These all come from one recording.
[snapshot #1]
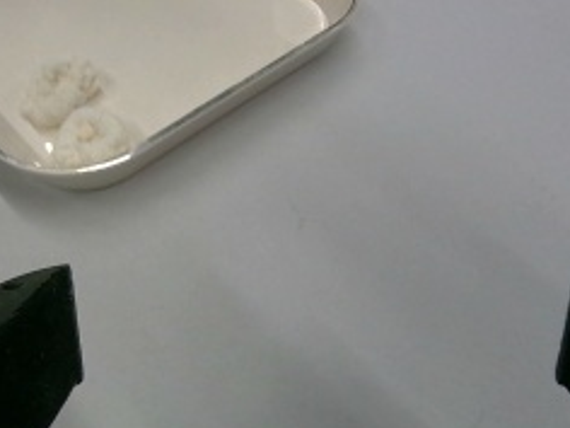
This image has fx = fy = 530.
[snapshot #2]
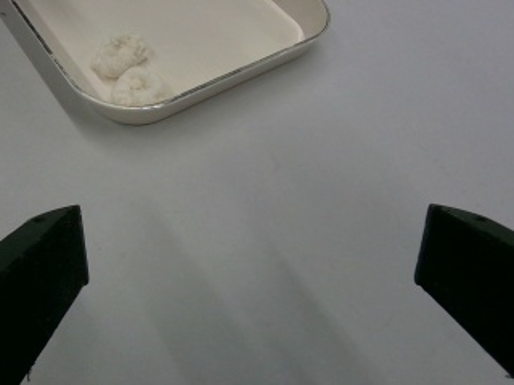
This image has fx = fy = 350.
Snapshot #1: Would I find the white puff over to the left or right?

left

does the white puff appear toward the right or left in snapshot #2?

left

